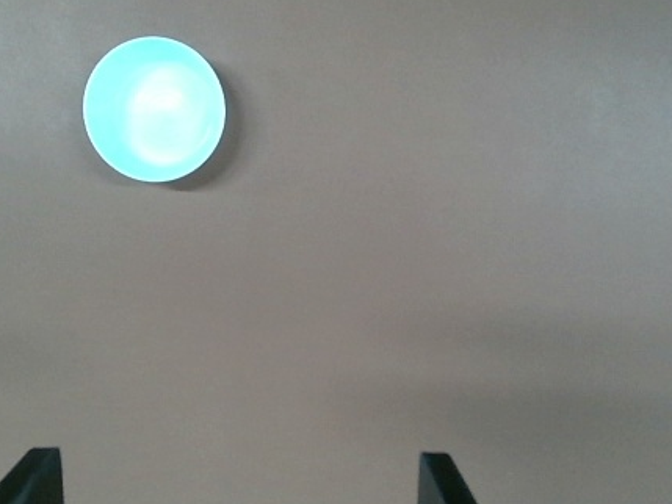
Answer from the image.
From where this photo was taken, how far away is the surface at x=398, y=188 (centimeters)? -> 56.1
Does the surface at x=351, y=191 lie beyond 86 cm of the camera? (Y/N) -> N
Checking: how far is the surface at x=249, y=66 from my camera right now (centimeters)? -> 53.8
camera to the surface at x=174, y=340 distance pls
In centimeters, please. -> 56.9
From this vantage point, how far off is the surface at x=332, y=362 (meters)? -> 0.580
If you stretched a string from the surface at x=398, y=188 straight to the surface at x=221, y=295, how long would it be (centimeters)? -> 19.2
